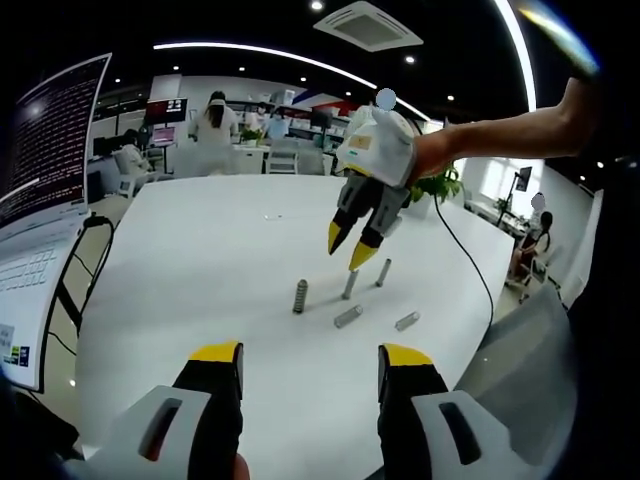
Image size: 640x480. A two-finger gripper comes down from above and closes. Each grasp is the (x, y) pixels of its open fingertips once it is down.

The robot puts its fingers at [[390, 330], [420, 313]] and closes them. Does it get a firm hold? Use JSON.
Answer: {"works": true}

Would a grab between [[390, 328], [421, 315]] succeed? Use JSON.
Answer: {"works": true}

